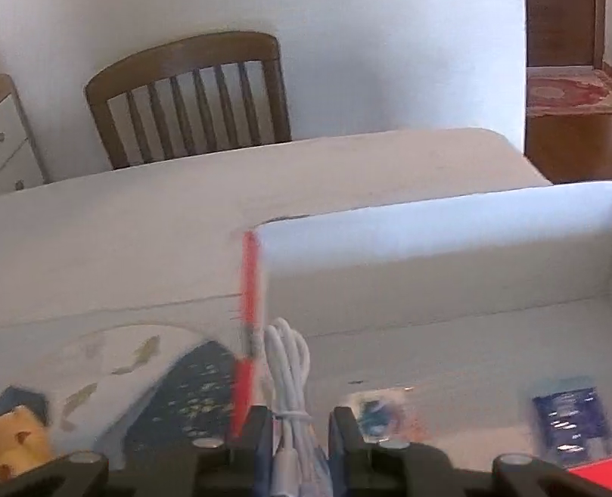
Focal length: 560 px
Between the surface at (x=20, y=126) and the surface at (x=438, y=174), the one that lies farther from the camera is the surface at (x=20, y=126).
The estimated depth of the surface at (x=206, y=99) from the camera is 131.7 centimeters.
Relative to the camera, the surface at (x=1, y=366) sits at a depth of 46.5 centimeters.
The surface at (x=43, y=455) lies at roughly 33.8 centimeters from the camera.
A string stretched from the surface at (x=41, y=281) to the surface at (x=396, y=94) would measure 103.9 centimeters.
